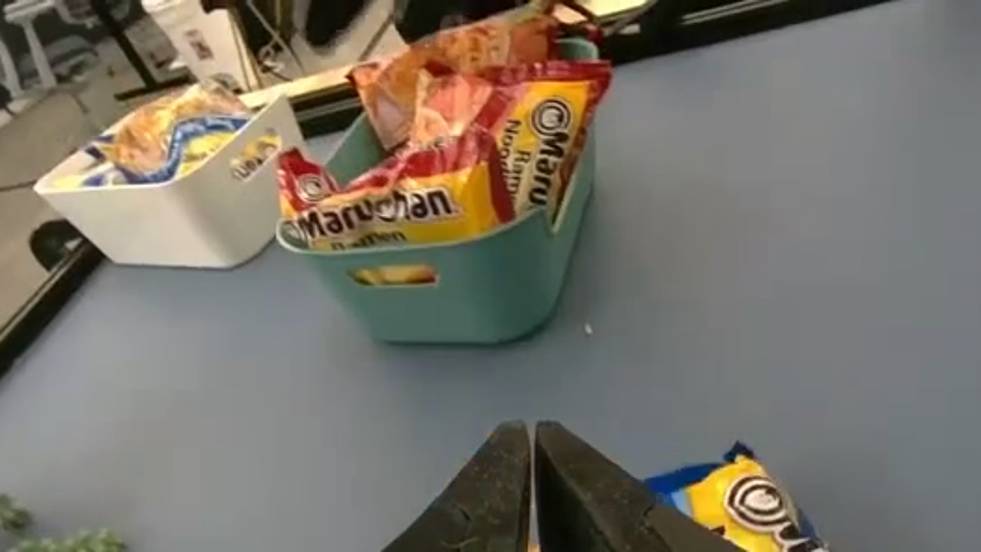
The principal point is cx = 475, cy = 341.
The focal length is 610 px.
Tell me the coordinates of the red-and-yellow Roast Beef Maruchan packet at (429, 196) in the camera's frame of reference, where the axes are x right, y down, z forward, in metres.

(-0.019, -0.060, 0.250)

